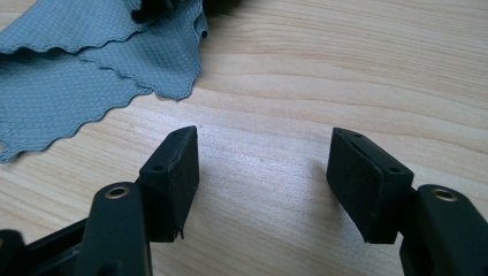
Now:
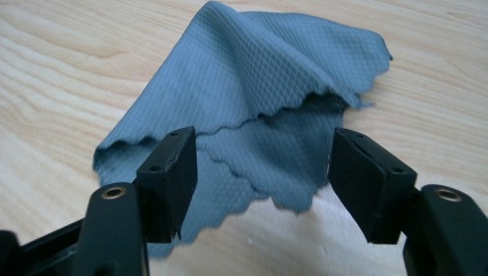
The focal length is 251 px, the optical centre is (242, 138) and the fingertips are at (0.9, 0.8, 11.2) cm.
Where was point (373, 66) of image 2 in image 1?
out of view
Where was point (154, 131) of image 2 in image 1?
[32, 43]
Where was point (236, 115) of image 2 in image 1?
[124, 30]
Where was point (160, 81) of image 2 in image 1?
[43, 3]
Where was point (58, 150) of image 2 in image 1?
out of view
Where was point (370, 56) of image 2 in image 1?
out of view
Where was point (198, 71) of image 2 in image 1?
out of view
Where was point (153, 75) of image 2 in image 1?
[36, 0]
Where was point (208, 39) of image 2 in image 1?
out of view
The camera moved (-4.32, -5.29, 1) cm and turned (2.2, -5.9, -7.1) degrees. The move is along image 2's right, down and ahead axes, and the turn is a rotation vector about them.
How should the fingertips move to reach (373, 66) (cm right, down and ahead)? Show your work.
In image 1: out of view, so can't triangulate
Depth ~ 14.9 cm
Right of the camera = (x - centre x) * depth / focal length = (373 - 242) * 14.9 / 251 = 7.8 cm
Down from the camera = (y - centre y) * depth / focal length = (66 - 138) * 14.9 / 251 = -4.3 cm
From the fingertips = (right, down, depth) - fingertips = (7.8, -4.3, 14.9) - (0.9, 0.8, 11.2) = (6.9, -5.1, 3.7) cm
Is that point where the fingertips would close? no
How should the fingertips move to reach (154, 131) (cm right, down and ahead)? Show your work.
In image 1: (32, 43)
Lens distortion: small
With the camera's turn undone = (32, 43) rotated by (-2.2, 5.9, 7.1) degrees = (86, 39)
Shift in y = 39 - 131 = -92 px
Pixels from centre = 39 - 138 = -99 px
Depth = (focal length * move down - pixels from centre * move ahead) / shift = (251 * (-5.29) - (-99) * 1) / (-92) = (-1327.79 - (-99)) / (-92) = -1228.79 / (-92) = 13.4 cm
Right of the camera = (x - centre x) * depth / focal length = (154 - 242) * 13.4 / 251 = -4.7 cm
Down from the camera = (y - centre y) * depth / focal length = (131 - 138) * 13.4 / 251 = -0.4 cm
From the fingertips = (right, down, depth) - fingertips = (-4.7, -0.4, 13.4) - (0.9, 0.8, 11.2) = (-5.6, -1.2, 2.2) cm
Is that point where the fingertips would close? no
